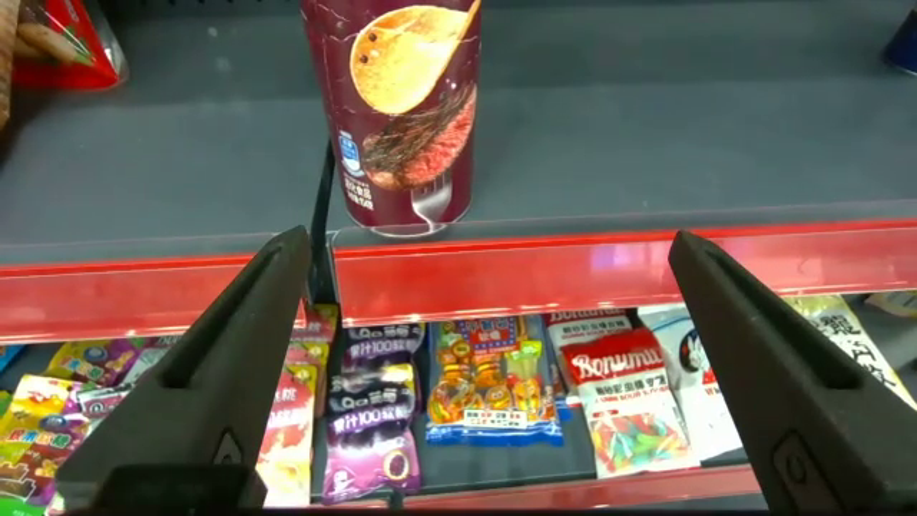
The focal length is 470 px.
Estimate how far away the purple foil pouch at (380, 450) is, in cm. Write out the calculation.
Real span ≈ 9.6 cm
Opposite edges: (329, 457), (414, 446)
Span in pixels = √((414 - 329)² + (457 - 446)²) = 86 px
Distance from the camera = focal length × real span / span in pixels = 470 × 9.6 / 86 = 52.5 cm
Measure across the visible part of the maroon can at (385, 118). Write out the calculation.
Real span ≈ 5.6 cm
Opposite edges: (327, 118), (473, 118)
Span in pixels = 473 - 327 = 146 px
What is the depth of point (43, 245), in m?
0.209
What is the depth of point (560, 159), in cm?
25.5
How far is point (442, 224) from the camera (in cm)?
21.0
